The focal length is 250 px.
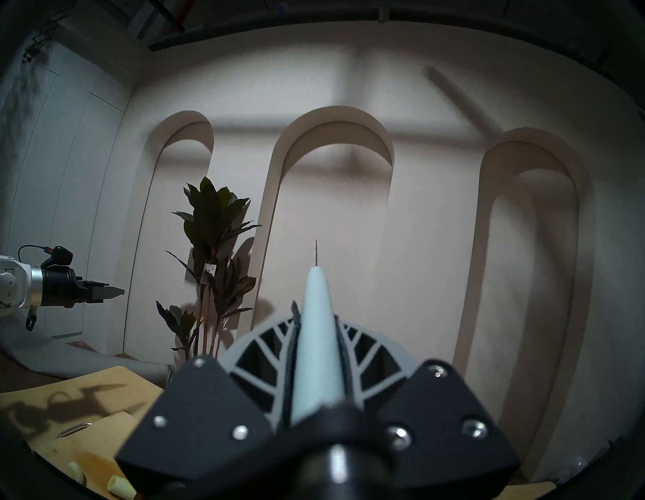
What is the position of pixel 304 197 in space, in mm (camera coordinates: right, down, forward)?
(-130, -372, 1758)

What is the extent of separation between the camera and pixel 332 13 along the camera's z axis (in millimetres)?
1636

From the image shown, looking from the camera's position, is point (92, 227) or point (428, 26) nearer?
point (428, 26)

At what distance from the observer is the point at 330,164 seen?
5.702 feet

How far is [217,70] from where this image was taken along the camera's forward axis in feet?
6.017

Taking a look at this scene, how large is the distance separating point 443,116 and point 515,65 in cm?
72.9

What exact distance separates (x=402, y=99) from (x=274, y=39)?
3.893 ft

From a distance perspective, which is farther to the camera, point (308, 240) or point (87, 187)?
point (87, 187)

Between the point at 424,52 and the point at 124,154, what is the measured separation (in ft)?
8.517

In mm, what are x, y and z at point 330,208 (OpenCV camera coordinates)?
(56, -282, 1705)

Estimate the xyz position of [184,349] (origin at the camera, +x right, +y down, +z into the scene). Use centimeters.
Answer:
(-83.2, 60.2, 139.9)

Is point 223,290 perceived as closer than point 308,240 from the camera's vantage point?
Yes

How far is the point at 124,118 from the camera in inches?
80.31

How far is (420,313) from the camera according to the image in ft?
4.365

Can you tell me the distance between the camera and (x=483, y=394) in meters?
1.362

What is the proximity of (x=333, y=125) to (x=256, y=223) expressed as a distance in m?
0.916

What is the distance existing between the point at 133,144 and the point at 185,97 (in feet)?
2.137

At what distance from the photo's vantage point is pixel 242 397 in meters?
0.061

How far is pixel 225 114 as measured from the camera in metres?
1.754

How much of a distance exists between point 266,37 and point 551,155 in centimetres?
232.1

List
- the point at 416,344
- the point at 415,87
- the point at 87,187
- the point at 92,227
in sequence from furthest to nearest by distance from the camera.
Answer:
the point at 92,227 > the point at 87,187 > the point at 415,87 > the point at 416,344

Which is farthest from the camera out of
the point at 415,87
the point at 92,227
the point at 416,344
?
the point at 92,227

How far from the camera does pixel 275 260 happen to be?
1.761 metres
